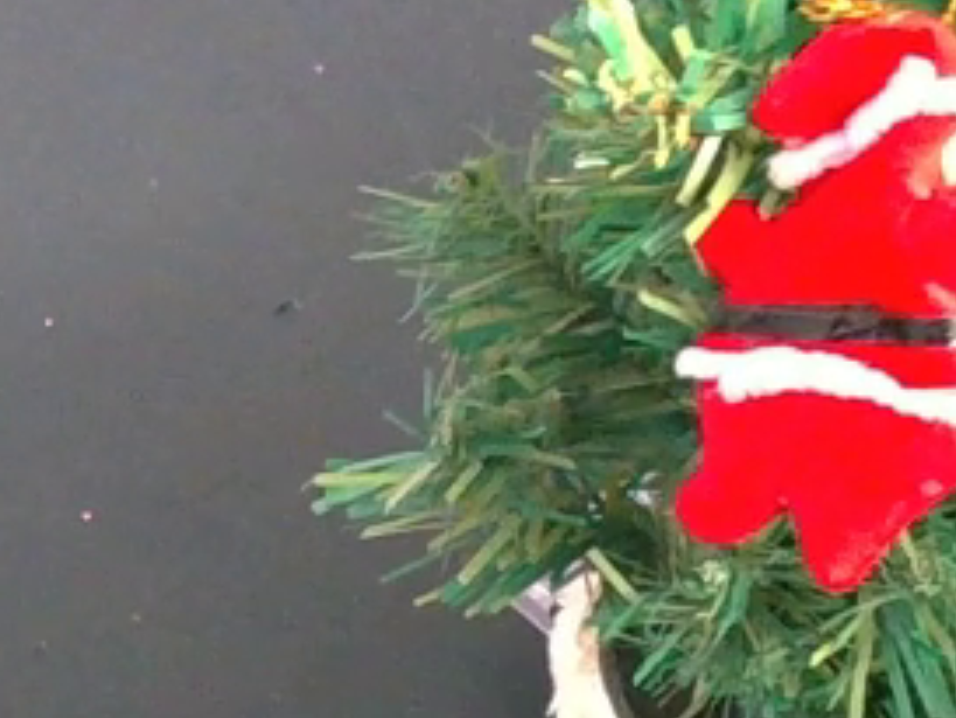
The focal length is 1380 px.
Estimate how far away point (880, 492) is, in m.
0.137
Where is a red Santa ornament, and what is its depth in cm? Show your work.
Pixel: (845, 369)
Edges: (792, 518), (949, 28)
Size in the image = sqrt((949 - 792)**2 + (518 - 28)**2) = 515 px
Real size ~ 5.0 cm
Depth = focal length * real size / size in the image = 1380 * 5.0 / 515 = 13.4 cm
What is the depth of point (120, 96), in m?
0.486
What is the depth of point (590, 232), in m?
0.169
